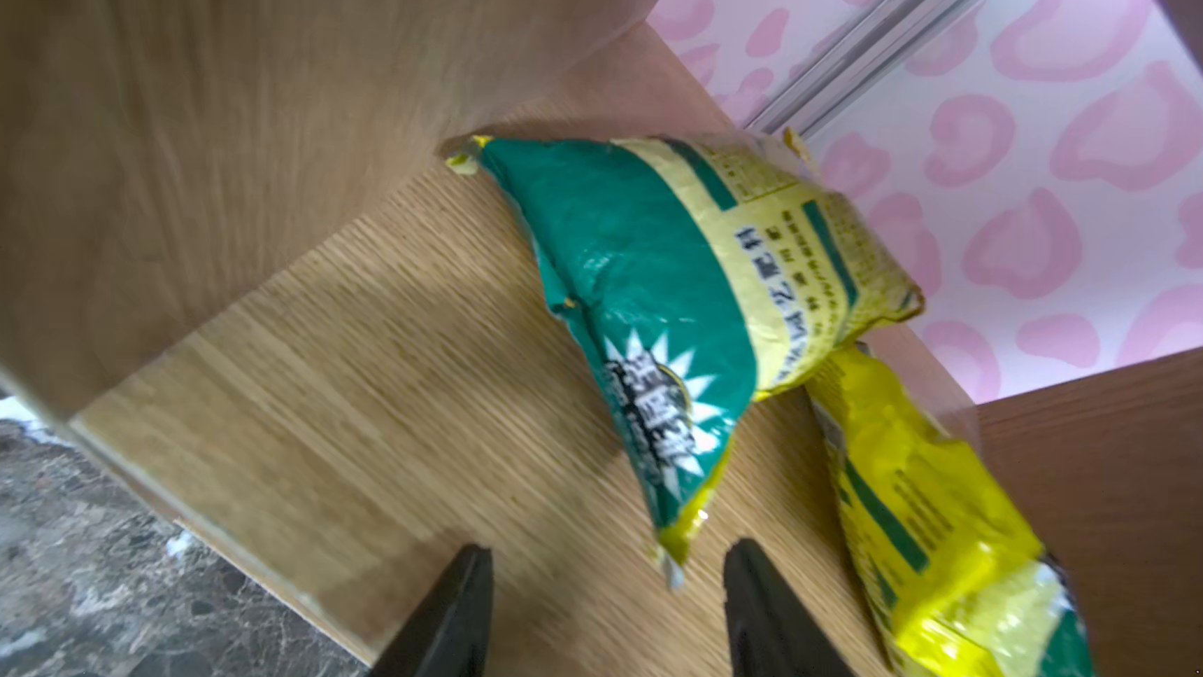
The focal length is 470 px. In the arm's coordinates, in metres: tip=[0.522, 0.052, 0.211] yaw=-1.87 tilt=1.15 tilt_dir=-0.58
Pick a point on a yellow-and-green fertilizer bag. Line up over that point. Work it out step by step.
Yellow-and-green fertilizer bag: at (713, 269)
Going straight down, the gripper lands at: (558, 581)
Offset right in the image ≈ 0.011 m
Offset up in the image ≈ 0.058 m
Image right, in the arm's axes = (cos(yaw), sin(yaw)) = (cos(-1.87), sin(-1.87)) = (-0.295, -0.956)
Image up, in the arm's axes = (-sin(yaw), cos(yaw)) = (0.956, -0.295)
Move = offset right × image right + offset up × image up = 0.011 × (-0.295, -0.956) + 0.058 × (0.956, -0.295) = (0.052, -0.028) m
Goal = tip + move = (0.522, 0.052) + (0.052, -0.028) = (0.574, 0.024) m
Length of the move = √(0.052² + (-0.028)²) = 0.059 m
Lined up already (within 0.02 m)? 0.059 ≥ 0.02, so no
